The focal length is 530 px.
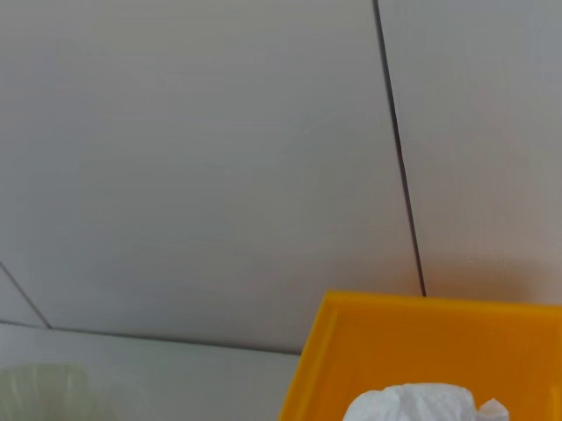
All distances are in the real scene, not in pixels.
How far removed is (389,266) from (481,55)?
155 mm

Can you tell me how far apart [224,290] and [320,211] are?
13.0cm

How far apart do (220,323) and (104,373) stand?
5.19 inches

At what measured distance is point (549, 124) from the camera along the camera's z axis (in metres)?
0.27

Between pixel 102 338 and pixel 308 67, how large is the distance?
384mm

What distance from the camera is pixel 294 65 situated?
0.29 meters

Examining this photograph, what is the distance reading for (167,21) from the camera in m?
0.30

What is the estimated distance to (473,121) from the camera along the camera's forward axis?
0.28 metres

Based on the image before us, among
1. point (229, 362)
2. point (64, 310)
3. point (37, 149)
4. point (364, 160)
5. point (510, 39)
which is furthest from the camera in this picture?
point (64, 310)

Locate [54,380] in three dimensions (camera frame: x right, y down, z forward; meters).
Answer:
(-0.191, 0.139, 0.443)

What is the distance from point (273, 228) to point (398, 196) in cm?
9.4

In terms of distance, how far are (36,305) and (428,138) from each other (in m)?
0.45

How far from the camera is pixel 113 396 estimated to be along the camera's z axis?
47.9cm

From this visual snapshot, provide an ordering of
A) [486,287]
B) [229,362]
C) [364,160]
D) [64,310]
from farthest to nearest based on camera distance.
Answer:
1. [64,310]
2. [229,362]
3. [486,287]
4. [364,160]

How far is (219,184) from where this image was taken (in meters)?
0.36

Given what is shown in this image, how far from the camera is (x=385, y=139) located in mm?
303

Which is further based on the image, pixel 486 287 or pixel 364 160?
pixel 486 287

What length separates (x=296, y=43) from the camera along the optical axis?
282 mm

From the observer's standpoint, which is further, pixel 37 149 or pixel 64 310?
pixel 64 310

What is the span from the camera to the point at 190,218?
1.292 ft

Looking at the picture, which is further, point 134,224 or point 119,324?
point 119,324

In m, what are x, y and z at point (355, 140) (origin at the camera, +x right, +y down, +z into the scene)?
(0.040, -0.041, 0.309)

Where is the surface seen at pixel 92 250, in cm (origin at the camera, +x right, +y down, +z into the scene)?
(-16.7, 3.4, 46.1)
